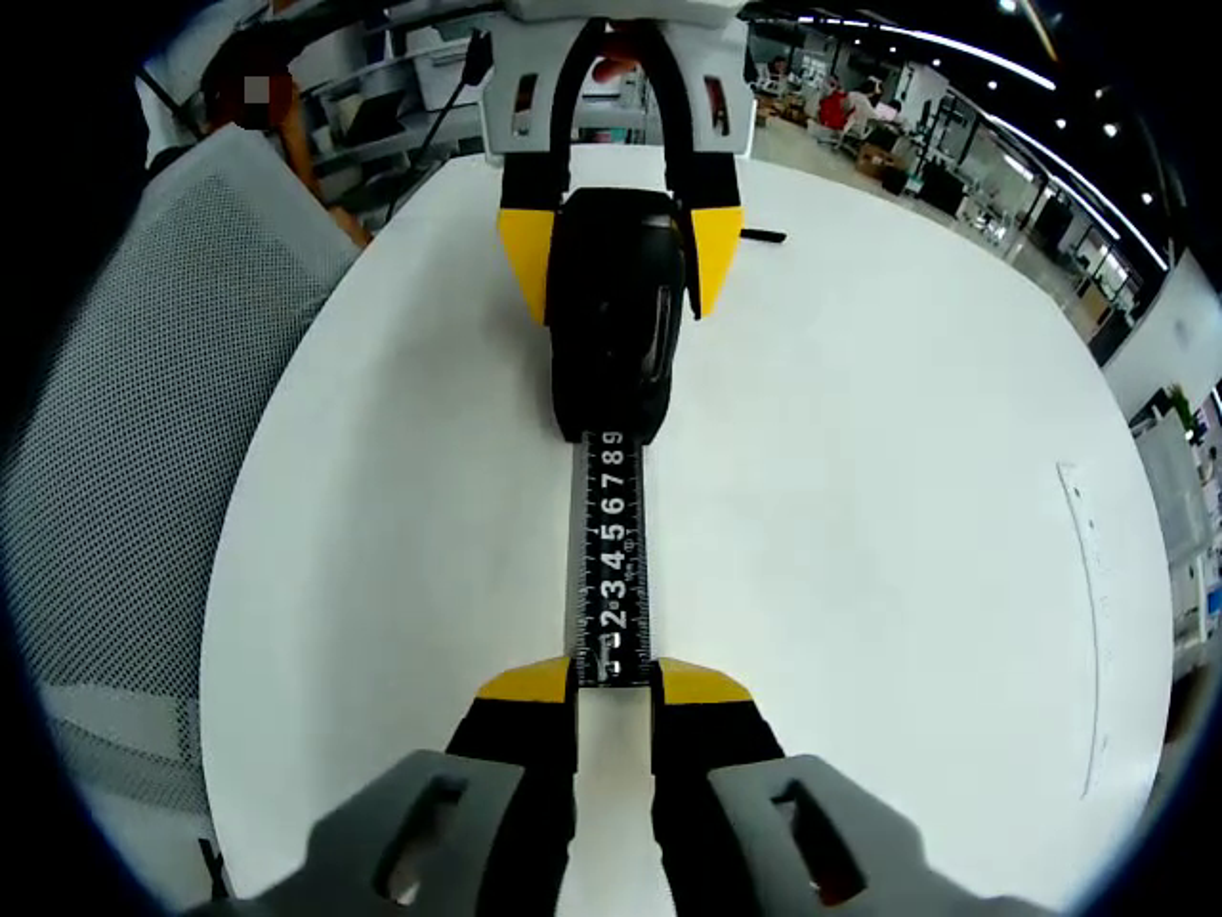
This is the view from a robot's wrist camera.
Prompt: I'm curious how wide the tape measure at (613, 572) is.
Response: 2.2 centimetres

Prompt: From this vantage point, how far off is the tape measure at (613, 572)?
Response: 13.0 centimetres

